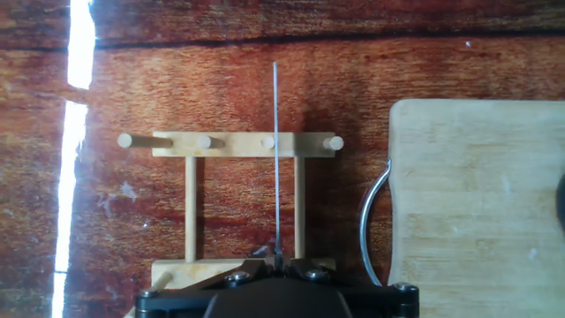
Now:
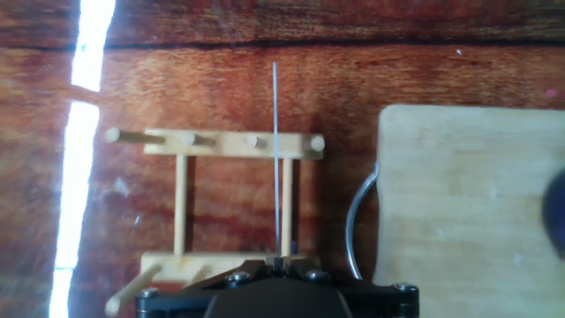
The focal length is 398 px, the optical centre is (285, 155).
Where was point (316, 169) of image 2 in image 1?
[328, 167]
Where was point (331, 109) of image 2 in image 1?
[341, 104]
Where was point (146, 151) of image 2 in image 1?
[154, 154]
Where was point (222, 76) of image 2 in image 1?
[229, 74]
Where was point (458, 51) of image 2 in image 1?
[467, 43]
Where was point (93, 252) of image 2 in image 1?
[101, 258]
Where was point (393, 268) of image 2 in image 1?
[408, 267]
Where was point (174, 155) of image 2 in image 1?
[182, 157]
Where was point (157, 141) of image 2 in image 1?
[166, 144]
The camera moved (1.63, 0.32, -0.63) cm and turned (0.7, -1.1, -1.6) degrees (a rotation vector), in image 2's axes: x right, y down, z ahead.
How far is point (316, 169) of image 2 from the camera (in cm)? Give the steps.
In image 1: (328, 167)
Lens distortion: small
Corrected for the turn = (328, 167) rotated by (-0.7, 1.1, 1.6) degrees = (335, 173)
Parallax in x = 335 - 316 = 19 px
Pixels from centre = 335 - 285 = 50 px
Depth = (focal length × move right - pixels from centre × move ahead) / parallax = (398 × 1.63 - 50 × (-0.63)) / 19 = (648.74 - (-31.5)) / 19 = 680.24 / 19 = 35.8 cm
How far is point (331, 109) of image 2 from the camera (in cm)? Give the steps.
In image 1: (341, 104)
Lens distortion: small
Corrected for the turn = (341, 104) rotated by (-0.7, 1.1, 1.6) degrees = (350, 110)
Parallax in x = 350 - 331 = 19 px
Pixels from centre = 350 - 285 = 65 px
Depth = (focal length × move right - pixels from centre × move ahead) / parallax = (398 × 1.63 - 65 × (-0.63)) / 19 = (648.74 - (-40.95)) / 19 = 689.69 / 19 = 36.3 cm
